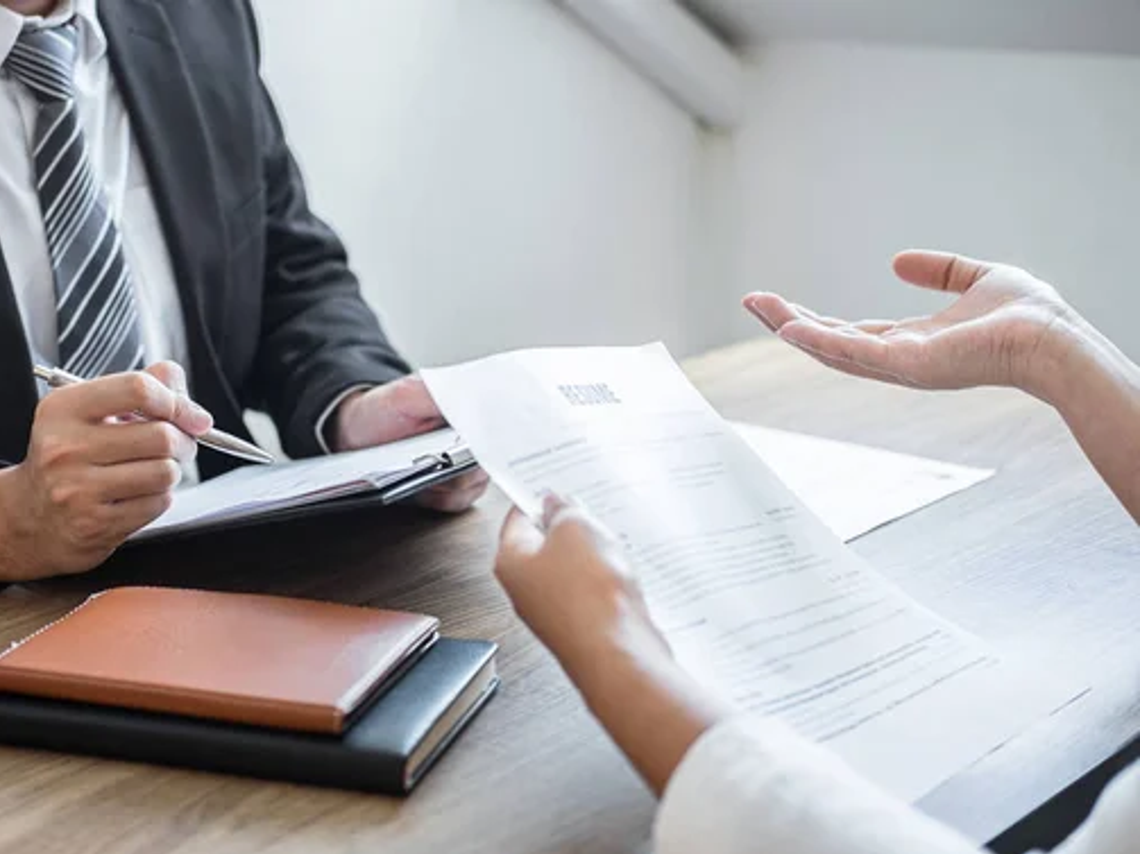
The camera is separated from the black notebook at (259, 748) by 37.6 inches.
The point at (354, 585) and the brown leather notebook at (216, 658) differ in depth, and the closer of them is the brown leather notebook at (216, 658).
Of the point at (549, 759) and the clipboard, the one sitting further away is the clipboard.
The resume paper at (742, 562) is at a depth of 41.8 inches.
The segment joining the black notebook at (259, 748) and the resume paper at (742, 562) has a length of 9.5 inches.
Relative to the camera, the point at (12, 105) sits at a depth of 53.7 inches.
